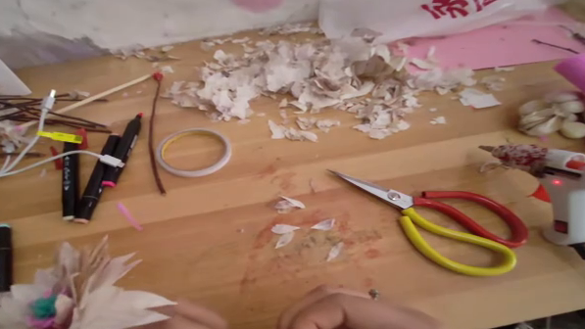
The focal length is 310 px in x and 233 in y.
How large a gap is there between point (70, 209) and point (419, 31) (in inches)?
21.47

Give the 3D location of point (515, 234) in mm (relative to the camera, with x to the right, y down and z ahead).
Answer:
(209, 91, 329)

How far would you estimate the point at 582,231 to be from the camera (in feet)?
1.021

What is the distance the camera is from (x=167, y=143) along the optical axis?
0.371 metres

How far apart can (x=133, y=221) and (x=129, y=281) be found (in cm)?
8.0

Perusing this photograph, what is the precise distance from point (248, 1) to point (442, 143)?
1.274 ft

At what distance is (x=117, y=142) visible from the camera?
0.356m

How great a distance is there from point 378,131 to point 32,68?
535 millimetres

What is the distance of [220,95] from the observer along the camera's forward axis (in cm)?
40.4

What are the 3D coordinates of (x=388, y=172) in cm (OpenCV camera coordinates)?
(10.4, 1.4, 37.1)

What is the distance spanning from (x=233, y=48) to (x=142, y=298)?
50.7cm

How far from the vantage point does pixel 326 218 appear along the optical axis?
32.6 centimetres

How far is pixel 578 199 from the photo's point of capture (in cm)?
30.4

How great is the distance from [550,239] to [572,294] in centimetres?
6.3

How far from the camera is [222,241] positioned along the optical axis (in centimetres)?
29.7

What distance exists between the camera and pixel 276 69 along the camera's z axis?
436 millimetres

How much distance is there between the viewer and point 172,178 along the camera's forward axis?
34.2cm

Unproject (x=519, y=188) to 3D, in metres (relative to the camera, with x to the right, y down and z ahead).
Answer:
(0.231, 0.037, 0.365)
